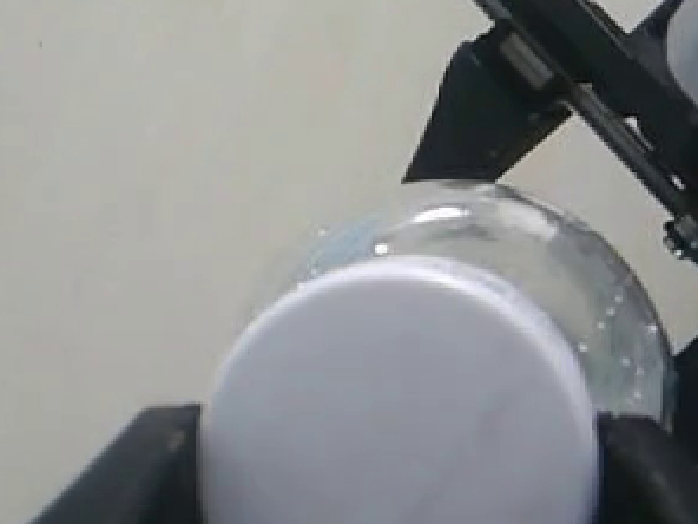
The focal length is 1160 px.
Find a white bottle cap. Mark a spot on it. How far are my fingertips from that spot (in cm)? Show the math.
Where the fingertips would meet: pixel (411, 498), depth ≈ 12.0 cm
White bottle cap: pixel (397, 463), depth ≈ 10.1 cm
Forward = object depth - fingertip depth = 10.1 - 12.0 = -1.9 cm
Right of the fingertips ≈ -0.1 cm
Down from the fingertips ≈ -0.8 cm
Distance = sqrt(forward^2 + right^2 + down^2) = sqrt((-1.9)^2 + (-0.1)^2 + (-0.8)^2) = 2.1 cm
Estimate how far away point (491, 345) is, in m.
0.102
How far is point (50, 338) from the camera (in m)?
0.395
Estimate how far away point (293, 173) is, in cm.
39.1
